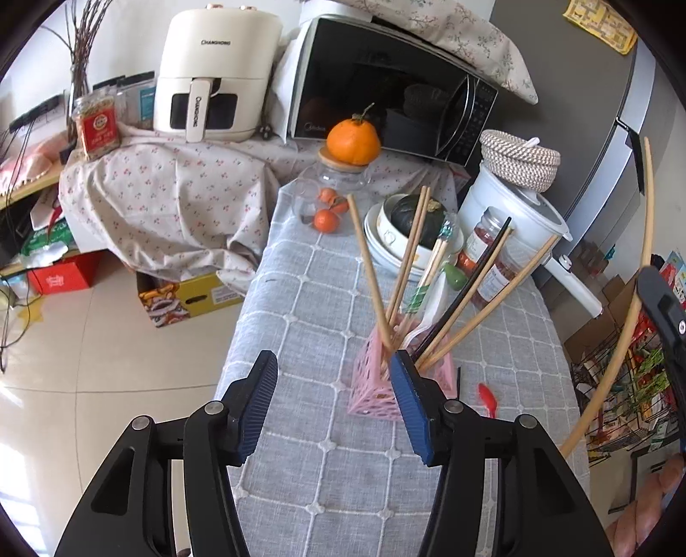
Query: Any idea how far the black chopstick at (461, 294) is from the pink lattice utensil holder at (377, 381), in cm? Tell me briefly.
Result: roughly 11.5cm
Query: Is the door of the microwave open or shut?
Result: Shut
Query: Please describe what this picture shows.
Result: The picture shows a cloth-covered table holding utensils in a pink container, dishes, jars and other kitchen items, with a microwave and a cream-coloured appliance behind it and black gripper fingers in the foreground.
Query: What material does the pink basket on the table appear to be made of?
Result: Plastic
